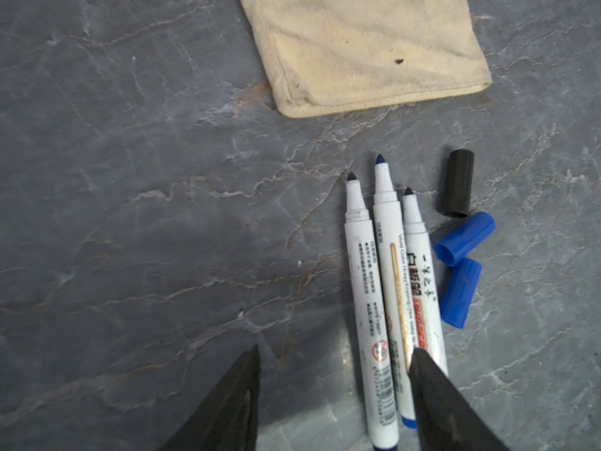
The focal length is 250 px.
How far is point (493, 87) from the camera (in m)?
0.164
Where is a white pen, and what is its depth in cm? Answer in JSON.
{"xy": [380, 403], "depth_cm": 11.7}
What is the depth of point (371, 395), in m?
0.118
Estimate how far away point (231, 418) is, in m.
0.078
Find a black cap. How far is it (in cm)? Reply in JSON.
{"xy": [460, 165], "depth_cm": 14.1}
